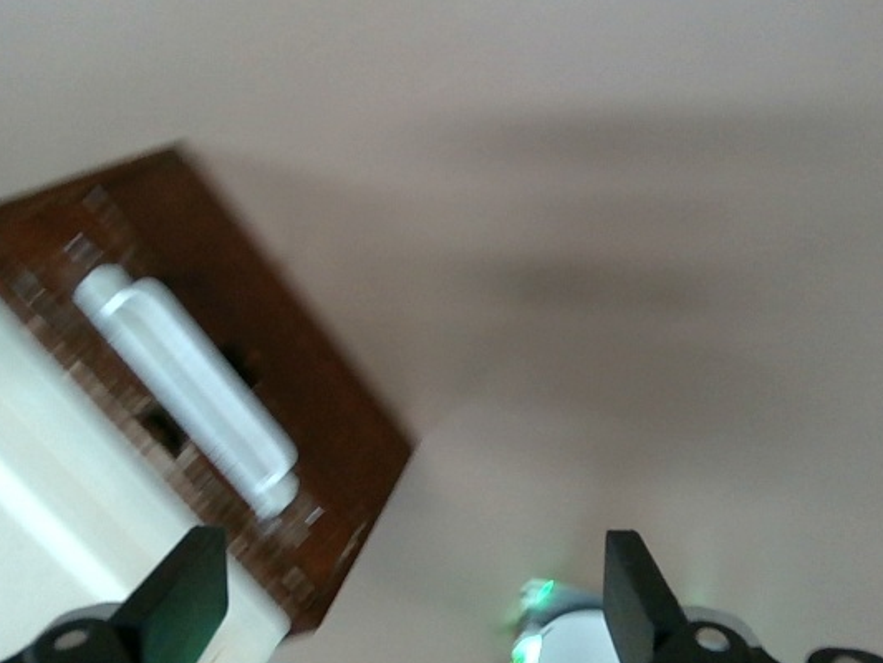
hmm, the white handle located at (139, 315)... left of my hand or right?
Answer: left
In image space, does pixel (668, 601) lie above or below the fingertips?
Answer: below
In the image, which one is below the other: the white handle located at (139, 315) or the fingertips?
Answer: the fingertips
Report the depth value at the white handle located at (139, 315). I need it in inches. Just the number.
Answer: 17.0
